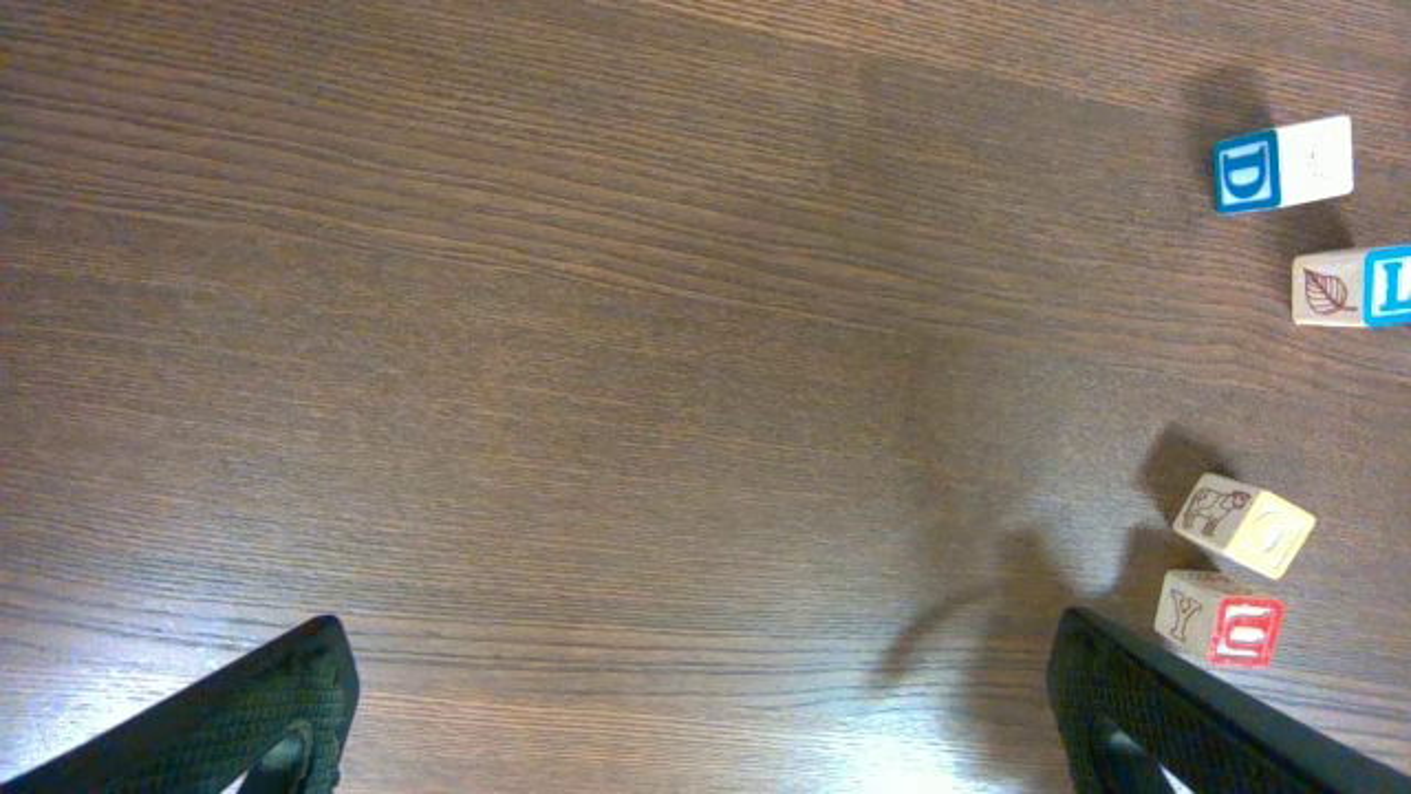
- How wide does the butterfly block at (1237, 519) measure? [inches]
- 1.2 in.
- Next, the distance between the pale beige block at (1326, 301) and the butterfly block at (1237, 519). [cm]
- 9.9 cm.
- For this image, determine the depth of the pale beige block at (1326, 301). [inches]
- 11.7 in.
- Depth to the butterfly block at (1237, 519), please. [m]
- 0.293 m.
